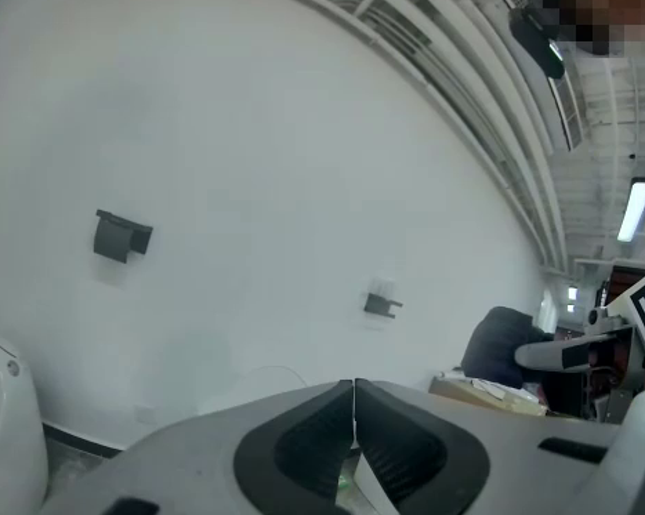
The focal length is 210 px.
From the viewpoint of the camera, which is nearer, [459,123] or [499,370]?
[499,370]

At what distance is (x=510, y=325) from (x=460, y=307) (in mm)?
1583

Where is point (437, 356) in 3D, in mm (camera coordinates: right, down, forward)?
(858, 748, 1324)

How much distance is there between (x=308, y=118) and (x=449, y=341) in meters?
1.755

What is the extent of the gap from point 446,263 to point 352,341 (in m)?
0.874

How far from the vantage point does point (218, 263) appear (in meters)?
0.752

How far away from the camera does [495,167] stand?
1431mm

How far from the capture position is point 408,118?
111.0cm

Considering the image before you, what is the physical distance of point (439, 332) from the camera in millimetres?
1319

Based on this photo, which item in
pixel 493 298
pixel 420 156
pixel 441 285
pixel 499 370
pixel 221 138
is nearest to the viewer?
pixel 499 370

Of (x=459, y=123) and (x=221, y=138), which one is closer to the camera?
(x=221, y=138)

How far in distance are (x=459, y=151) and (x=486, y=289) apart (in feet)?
4.215

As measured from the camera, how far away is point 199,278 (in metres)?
0.723

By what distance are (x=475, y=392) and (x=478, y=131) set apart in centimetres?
205.2

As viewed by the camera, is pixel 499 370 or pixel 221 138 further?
pixel 221 138

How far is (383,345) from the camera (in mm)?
1099

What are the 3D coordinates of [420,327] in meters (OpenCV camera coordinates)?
(0.639, 0.459, 1.224)

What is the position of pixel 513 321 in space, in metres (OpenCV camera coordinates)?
(0.193, 0.062, 0.156)

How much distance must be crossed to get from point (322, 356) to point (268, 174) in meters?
0.848

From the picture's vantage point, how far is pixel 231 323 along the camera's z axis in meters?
0.771

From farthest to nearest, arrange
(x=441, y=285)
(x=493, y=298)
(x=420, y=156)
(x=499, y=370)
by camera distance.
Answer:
(x=493, y=298) → (x=441, y=285) → (x=420, y=156) → (x=499, y=370)

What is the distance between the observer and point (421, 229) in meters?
1.188

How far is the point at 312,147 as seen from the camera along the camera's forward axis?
88.2 centimetres
